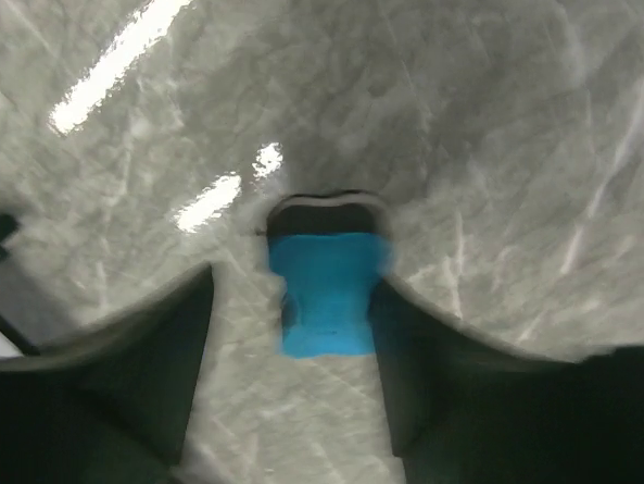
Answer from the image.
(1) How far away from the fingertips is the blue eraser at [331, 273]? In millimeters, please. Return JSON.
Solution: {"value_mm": 20}
